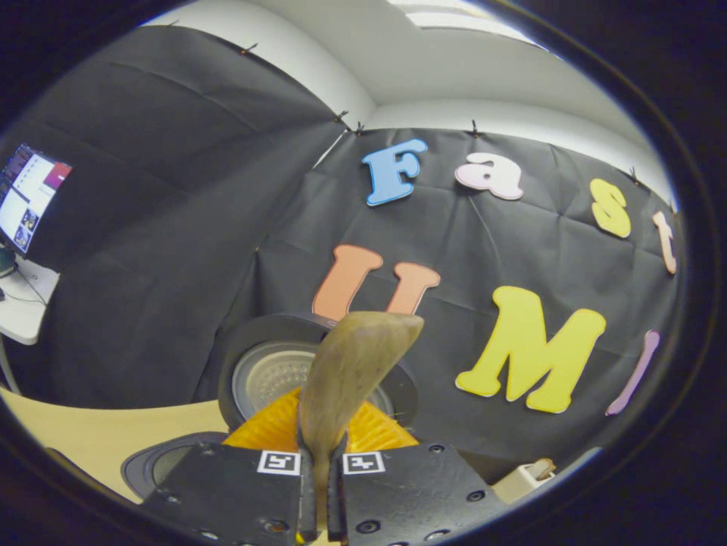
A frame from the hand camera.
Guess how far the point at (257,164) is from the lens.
0.814 m.

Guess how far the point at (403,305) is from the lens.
0.623 m.

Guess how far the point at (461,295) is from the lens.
0.581 m.

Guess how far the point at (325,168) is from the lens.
0.990 m.

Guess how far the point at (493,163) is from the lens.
0.738 m.

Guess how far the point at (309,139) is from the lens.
0.955 m.

